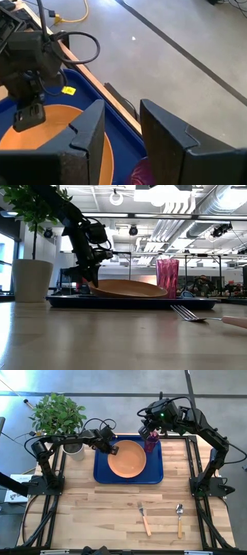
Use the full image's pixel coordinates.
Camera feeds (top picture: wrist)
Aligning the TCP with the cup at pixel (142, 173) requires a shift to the right.
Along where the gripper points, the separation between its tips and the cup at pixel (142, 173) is 158 mm.
